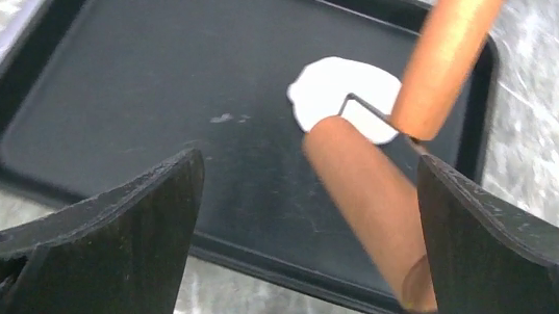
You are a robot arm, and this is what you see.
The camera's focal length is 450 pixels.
side offset the soft white dough at pixel (331, 77) - right by 0.7 cm
the brown wooden roller at pixel (466, 8) fingertip range - 8.0 cm
L/R offset to the black tray at pixel (184, 22) - left by 11.2 cm
